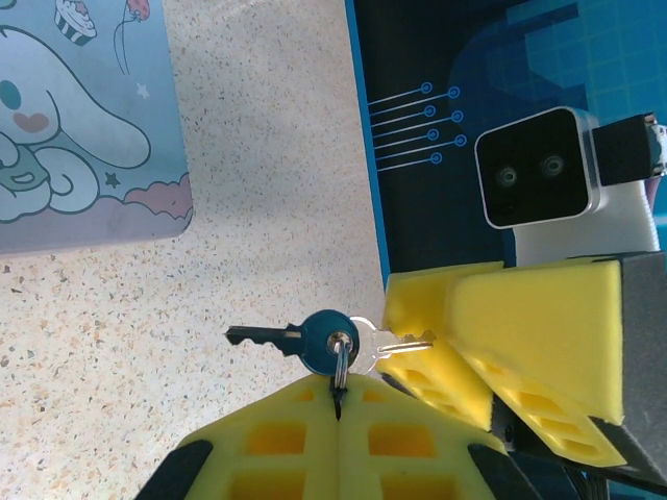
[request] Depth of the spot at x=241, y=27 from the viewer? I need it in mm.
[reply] approx. 355 mm
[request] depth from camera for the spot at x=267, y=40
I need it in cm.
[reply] approx. 39.2 cm
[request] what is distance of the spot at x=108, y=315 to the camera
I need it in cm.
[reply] approx. 21.4 cm
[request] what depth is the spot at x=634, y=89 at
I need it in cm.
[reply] approx. 51.0 cm
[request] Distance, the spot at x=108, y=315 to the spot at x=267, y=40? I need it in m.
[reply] approx. 0.303 m
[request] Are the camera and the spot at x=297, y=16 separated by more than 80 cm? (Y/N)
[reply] N
